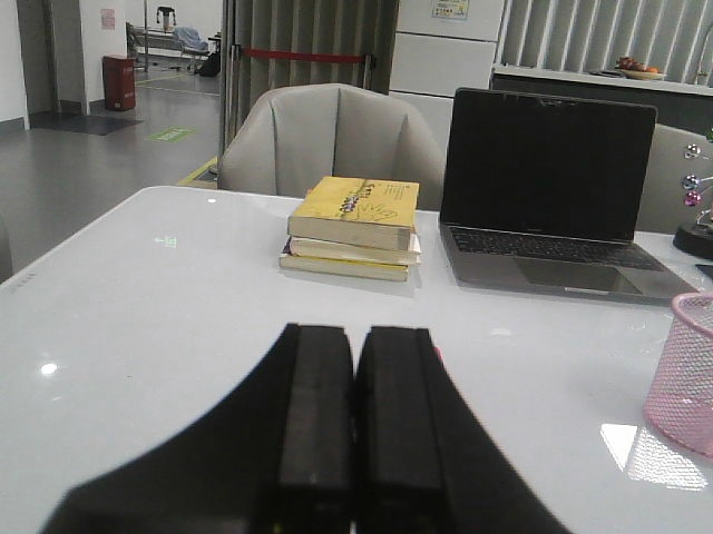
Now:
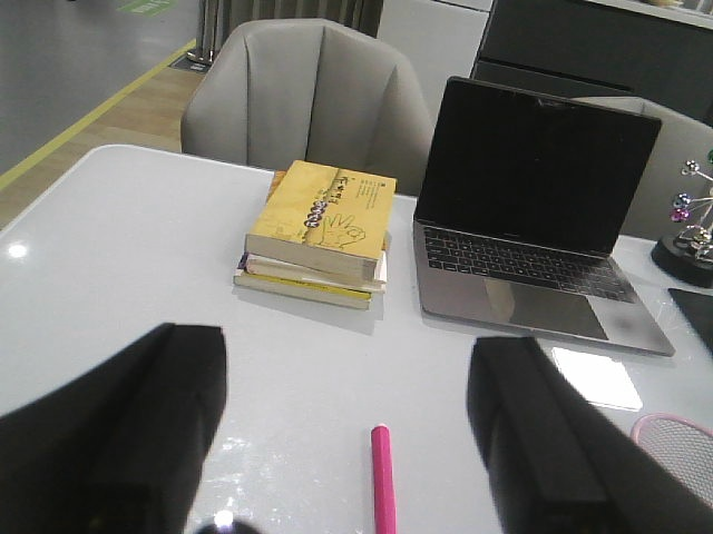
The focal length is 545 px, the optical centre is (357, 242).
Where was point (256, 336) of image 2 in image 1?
[305, 300]
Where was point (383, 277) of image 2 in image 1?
[417, 250]
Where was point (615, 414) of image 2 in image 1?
[661, 346]
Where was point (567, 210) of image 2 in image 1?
[583, 201]
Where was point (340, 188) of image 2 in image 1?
[368, 190]
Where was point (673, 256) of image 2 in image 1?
[695, 237]
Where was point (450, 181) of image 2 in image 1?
[469, 183]
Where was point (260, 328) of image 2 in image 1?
[307, 295]
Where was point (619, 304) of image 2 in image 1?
[649, 272]
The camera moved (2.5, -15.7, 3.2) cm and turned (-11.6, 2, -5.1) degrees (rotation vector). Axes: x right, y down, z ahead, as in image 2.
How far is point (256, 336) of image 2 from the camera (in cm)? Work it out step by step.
In image 1: (305, 300)
Lens distortion: small
Without the rotation = (305, 300) rotated by (11.6, -2, 5.1) degrees = (286, 184)
Shift in y = 184 - 336 = -152 px
Pixels from centre = 184 - 242 = -58 px
Depth = (focal length * move down - pixels from centre * move ahead) / shift = (545 * (-15.7) - (-58) * 3.2) / (-152) = (-8556.5 - (-185.6)) / (-152) = -8370.9 / (-152) = 55.1 cm
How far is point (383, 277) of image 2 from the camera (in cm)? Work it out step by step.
In image 1: (417, 250)
Lens distortion: small
Without the rotation = (417, 250) rotated by (11.6, -2, 5.1) degrees = (403, 143)
Shift in y = 143 - 277 = -134 px
Pixels from centre = 143 - 242 = -99 px
Depth = (focal length * move down - pixels from centre * move ahead) / shift = (545 * (-15.7) - (-99) * 3.2) / (-134) = (-8556.5 - (-316.8)) / (-134) = -8239.7 / (-134) = 61.5 cm
